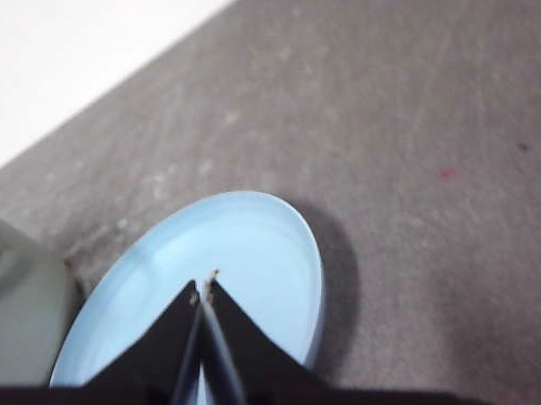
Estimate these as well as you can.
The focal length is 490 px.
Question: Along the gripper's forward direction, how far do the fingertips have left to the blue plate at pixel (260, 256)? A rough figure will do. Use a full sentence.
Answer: Projected onto the approach axis, the distance from the fingertips to the blue plate at pixel (260, 256) comes to 16 centimetres.

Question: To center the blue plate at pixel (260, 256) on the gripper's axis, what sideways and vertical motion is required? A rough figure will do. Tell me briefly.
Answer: Move the gripper 4 centimetres right and 7 centimetres down.

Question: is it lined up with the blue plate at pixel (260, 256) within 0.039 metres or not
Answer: No

